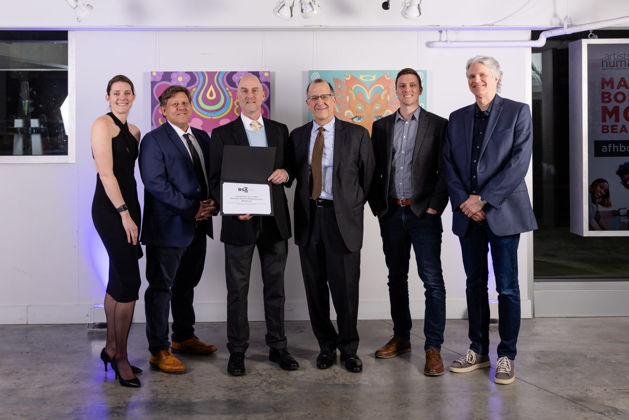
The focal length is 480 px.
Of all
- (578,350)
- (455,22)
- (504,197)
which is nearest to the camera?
(504,197)

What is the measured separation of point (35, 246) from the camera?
4.57 metres

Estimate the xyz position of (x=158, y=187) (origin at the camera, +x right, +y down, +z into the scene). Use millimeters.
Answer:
(-1035, -147, 3207)

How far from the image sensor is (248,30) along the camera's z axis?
14.8ft

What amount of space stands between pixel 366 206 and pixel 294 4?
199 centimetres

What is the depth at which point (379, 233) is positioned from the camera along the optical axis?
4668mm

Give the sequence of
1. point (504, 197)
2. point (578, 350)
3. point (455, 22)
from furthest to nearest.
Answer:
point (455, 22)
point (578, 350)
point (504, 197)

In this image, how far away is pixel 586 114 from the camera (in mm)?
4637

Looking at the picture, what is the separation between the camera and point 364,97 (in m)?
4.55

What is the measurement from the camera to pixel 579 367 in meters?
3.34

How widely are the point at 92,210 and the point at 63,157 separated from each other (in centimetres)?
185

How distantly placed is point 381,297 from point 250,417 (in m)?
2.31

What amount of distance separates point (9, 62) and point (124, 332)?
3.15 m

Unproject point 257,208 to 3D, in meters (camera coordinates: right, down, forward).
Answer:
(-0.38, -0.01, 3.18)

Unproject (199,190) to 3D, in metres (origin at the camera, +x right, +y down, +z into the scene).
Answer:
(-0.81, -0.14, 3.38)

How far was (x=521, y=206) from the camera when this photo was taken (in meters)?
3.09

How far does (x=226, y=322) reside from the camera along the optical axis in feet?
15.2

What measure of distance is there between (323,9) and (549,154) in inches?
105

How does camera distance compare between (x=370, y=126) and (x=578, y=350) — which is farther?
(x=370, y=126)

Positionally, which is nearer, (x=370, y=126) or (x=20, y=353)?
(x=20, y=353)

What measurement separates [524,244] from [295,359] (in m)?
2.56

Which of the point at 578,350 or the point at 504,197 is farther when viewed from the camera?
the point at 578,350

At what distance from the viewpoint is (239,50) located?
4.55 metres
